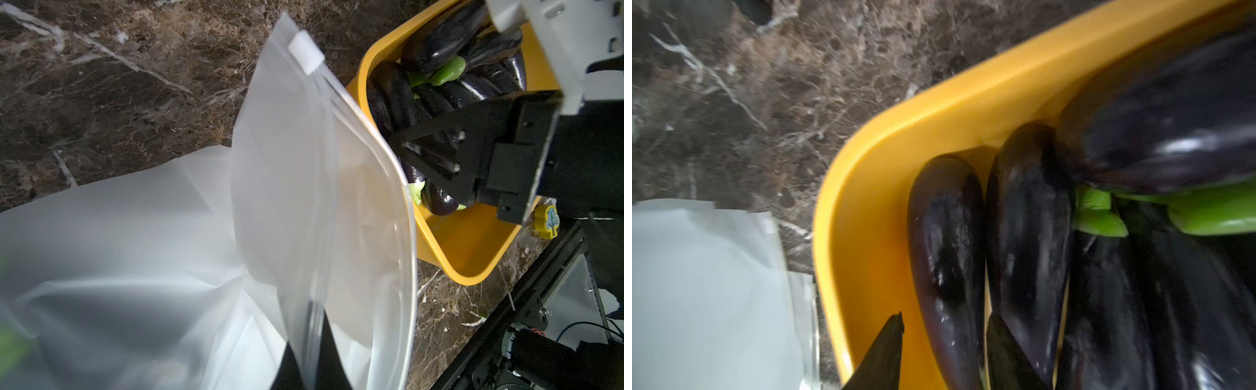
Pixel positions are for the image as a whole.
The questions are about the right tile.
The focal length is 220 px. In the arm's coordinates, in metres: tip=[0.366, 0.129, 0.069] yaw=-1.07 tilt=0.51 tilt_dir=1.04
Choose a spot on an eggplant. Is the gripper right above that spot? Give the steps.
Eggplant: pixel (946, 244)
Spot straight below the gripper: (944, 321)
Gap right in the image ≈ 0.001 m
Gap up in the image ≈ 0.033 m
Image right, in the arm's axes = (cos(yaw), sin(yaw)) = (cos(-1.07), sin(-1.07)) = (0.480, -0.877)
Image up, in the arm's axes = (-sin(yaw), cos(yaw)) = (0.877, 0.480)
Move = gap right × image right + gap up × image up = 0.001 × (0.480, -0.877) + 0.033 × (0.877, 0.480) = (0.029, 0.015) m
Target = tip + move = (0.366, 0.129) + (0.029, 0.015) = (0.395, 0.144) m
Length of the move = √(0.029² + 0.015²) = 0.033 m
Lined up (within 0.02 m)? 0.033 ≥ 0.02, so no
